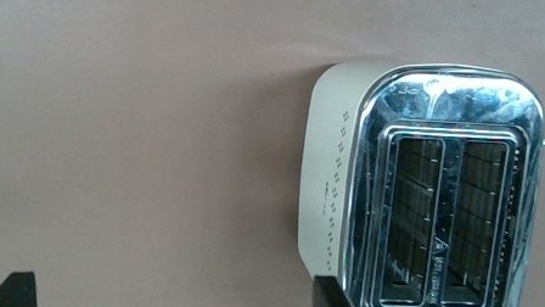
**left or right of the gripper, the toaster?**
right

**Estimate the distance between the camera and the toaster. I need it in meters.**
0.383m

